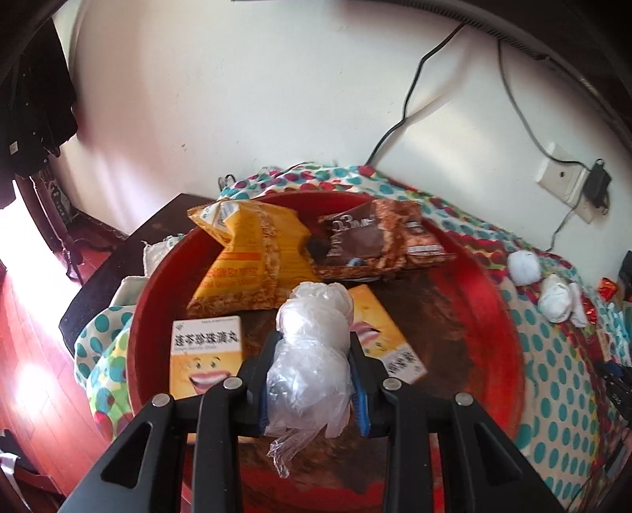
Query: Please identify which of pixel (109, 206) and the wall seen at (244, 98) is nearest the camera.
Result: the wall seen at (244, 98)
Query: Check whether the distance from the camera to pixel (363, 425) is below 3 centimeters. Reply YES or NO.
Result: NO
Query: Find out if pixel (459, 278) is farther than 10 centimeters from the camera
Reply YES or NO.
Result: YES
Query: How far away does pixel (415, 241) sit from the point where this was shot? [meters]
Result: 0.180 meters
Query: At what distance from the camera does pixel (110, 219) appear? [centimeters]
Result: 95.4 centimeters
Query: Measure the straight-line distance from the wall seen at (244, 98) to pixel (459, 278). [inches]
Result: 18.2 inches
